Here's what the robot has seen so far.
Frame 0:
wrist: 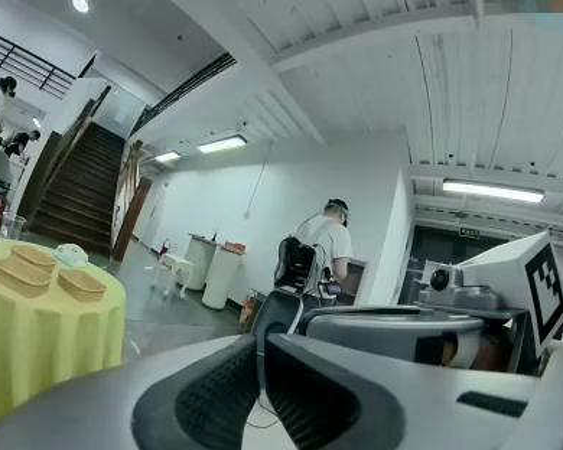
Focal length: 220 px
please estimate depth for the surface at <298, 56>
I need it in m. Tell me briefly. That's 1.62 m.
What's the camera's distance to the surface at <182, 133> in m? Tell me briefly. Roughly 3.81 m.
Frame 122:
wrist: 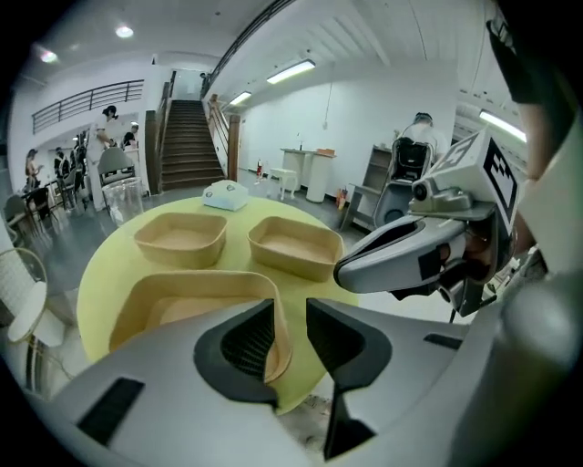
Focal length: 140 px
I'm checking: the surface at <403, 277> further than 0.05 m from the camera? yep
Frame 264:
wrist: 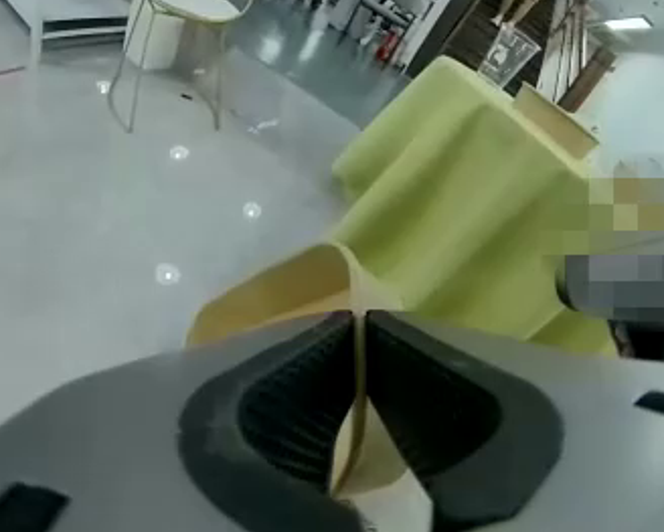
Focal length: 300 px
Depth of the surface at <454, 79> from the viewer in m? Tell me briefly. Looks like 0.32 m.
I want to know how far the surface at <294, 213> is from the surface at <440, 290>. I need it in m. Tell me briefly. Roughly 0.79 m in a straight line.
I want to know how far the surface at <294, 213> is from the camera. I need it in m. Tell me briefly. 1.08 m, roughly.
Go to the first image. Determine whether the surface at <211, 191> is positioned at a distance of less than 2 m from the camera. nope
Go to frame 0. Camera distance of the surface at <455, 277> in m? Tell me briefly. About 0.15 m from the camera.
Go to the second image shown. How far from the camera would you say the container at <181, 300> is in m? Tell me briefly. Somewhere near 0.14 m.
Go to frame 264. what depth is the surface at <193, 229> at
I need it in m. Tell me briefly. I'd estimate 0.86 m.
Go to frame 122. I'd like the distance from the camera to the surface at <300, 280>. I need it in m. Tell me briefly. It's about 0.21 m away.
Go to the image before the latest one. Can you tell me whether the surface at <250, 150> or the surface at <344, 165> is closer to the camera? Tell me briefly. The surface at <344, 165> is closer to the camera.
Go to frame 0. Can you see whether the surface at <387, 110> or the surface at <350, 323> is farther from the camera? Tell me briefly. The surface at <387, 110> is further.
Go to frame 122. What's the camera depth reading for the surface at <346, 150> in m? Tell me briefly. Maybe 1.88 m.
